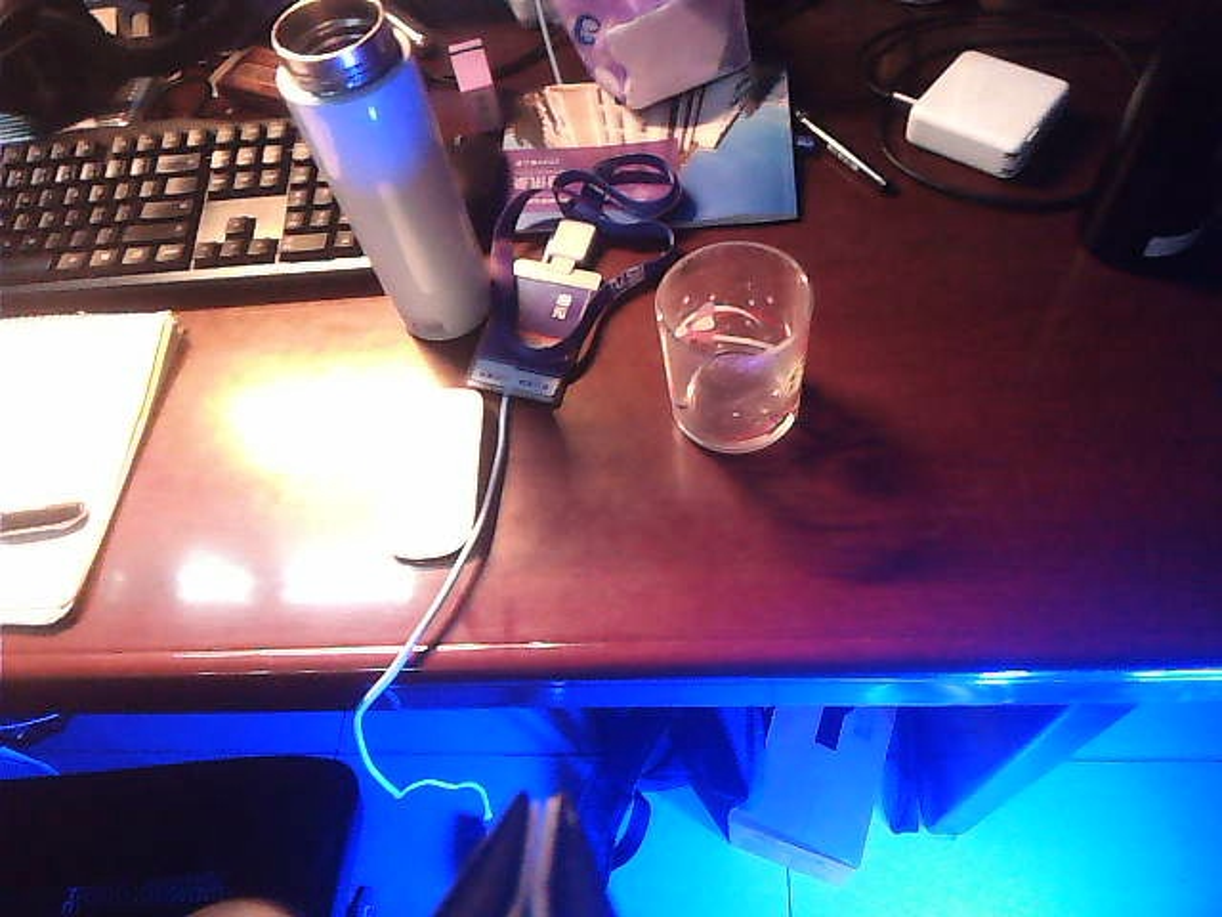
> Using the camera axes x right, y forward, z up, what are the x, y, z coordinates of the white bottle in meters?
(-0.132, 0.416, 0.179)
> What would the coordinates of the cup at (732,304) be in the camera's reference frame (x right, y forward, z up), in meters?
(0.058, 0.475, 0.086)
> I need the 3D location of the notepad in the camera's coordinate frame (x right, y forward, z up). What is it in meters?
(-0.353, 0.566, 0.054)
> What is the position of the lanyard badge expressed in the camera frame? Axes: x right, y forward, z up. Answer in meters.
(-0.047, 0.560, 0.101)
